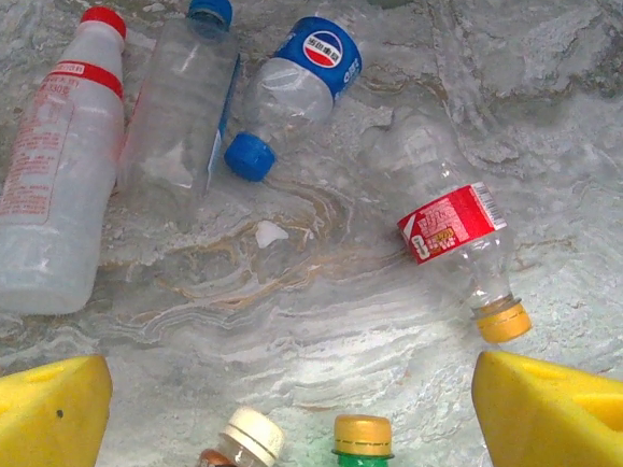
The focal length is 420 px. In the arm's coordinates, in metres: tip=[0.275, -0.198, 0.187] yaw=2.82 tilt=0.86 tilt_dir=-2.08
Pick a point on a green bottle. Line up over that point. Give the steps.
Green bottle: pixel (360, 436)
Where the gripper would land: (230, 388)
Error right in the picture ≈ 0.064 m
Error up in the picture ≈ -0.023 m
Picture right, in the arm's axes = (cos(yaw), sin(yaw)) = (cos(2.82), sin(2.82)) = (-0.949, 0.316)
Picture up, in the arm's axes = (-sin(yaw), cos(yaw)) = (-0.316, -0.949)
Move = error right · picture right + error up · picture up = 0.064 · (-0.949, 0.316) + (-0.023) · (-0.316, -0.949) = (-0.053, 0.042) m
New position = tip + move = (0.275, -0.198) + (-0.053, 0.042) = (0.222, -0.156) m
Length of the move = √((-0.053)² + 0.042²) = 0.068 m
Lined up already (within 0.02 m)? 0.068 ≥ 0.02, so no
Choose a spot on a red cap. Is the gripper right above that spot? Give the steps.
Red cap: pixel (102, 14)
Where the gripper would land: (230, 388)
Error right in the picture ≈ -0.101 m
Error up in the picture ≈ 0.234 m
Picture right, in the arm's axes = (cos(yaw), sin(yaw)) = (cos(2.82), sin(2.82)) = (-0.949, 0.316)
Picture up, in the arm's axes = (-sin(yaw), cos(yaw)) = (-0.316, -0.949)
Move = error right · picture right + error up · picture up = -0.101 · (-0.949, 0.316) + 0.234 · (-0.316, -0.949) = (0.022, -0.254) m
New position = tip + move = (0.275, -0.198) + (0.022, -0.254) = (0.297, -0.452) m
Length of the move = √(0.022² + (-0.254)²) = 0.255 m
Lined up (within 0.02 m)? 0.255 ≥ 0.02, so no
